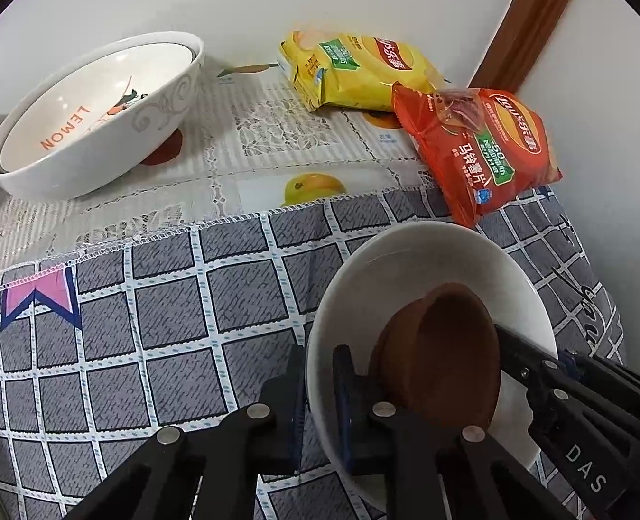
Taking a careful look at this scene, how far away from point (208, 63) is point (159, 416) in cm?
33.4

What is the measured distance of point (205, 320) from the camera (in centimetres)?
13.9

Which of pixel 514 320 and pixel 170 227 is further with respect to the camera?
pixel 170 227

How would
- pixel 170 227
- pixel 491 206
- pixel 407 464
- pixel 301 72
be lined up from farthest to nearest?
pixel 301 72 → pixel 491 206 → pixel 170 227 → pixel 407 464

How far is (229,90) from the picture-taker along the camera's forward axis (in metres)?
0.24

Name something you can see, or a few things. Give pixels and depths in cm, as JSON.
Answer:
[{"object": "white bowl", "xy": [423, 254], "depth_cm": 12.8}]

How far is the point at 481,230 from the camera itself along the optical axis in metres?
0.21

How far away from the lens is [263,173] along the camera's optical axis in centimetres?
19.0

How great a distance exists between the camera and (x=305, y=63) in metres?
0.22

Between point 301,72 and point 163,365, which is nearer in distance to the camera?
point 163,365

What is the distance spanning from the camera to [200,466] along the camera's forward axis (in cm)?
5.7

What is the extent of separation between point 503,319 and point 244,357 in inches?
5.32

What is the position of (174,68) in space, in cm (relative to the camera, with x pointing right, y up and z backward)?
(-12.2, 16.6, -18.7)

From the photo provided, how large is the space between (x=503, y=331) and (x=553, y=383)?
4.4cm

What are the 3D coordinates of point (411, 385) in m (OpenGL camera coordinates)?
(0.029, -0.039, -0.083)

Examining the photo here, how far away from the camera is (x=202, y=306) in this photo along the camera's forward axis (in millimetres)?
141

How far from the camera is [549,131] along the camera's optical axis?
329 mm

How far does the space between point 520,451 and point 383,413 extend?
9.5cm
